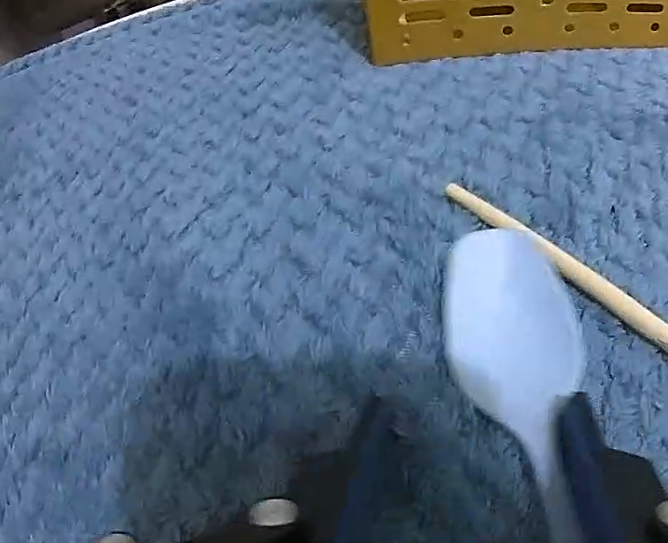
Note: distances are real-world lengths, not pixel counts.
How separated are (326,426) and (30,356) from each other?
0.357 ft

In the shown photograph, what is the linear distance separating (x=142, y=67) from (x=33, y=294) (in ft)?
0.506

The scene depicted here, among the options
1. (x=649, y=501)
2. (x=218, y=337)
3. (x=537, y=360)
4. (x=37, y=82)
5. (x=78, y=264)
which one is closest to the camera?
(x=649, y=501)

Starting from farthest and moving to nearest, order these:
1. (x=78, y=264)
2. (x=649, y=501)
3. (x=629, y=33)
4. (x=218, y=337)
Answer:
(x=629, y=33) > (x=78, y=264) > (x=218, y=337) > (x=649, y=501)

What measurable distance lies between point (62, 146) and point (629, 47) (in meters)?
0.280

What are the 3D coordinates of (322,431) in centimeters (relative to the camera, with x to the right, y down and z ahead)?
(-0.4, 3.8, 12.7)

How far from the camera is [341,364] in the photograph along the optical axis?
0.138 metres

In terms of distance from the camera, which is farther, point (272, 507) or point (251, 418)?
point (251, 418)

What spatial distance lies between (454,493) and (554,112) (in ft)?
0.479

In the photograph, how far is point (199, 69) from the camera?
0.261 metres

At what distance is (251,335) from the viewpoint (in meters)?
0.149

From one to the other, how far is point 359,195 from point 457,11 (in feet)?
0.331

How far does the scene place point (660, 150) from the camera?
0.165 metres

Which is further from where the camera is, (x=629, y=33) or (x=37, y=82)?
(x=37, y=82)

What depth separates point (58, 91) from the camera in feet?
0.955

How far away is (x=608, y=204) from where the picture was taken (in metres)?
0.153

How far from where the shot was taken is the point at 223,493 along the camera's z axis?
0.400 feet

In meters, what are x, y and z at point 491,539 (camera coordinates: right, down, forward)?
(0.031, 0.057, 0.102)

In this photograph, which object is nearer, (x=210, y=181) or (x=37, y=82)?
(x=210, y=181)

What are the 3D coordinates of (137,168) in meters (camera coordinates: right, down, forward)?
(-0.083, -0.041, 0.213)

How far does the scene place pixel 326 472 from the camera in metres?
0.093

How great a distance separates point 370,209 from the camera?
170 mm

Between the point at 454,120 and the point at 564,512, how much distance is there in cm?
14.4
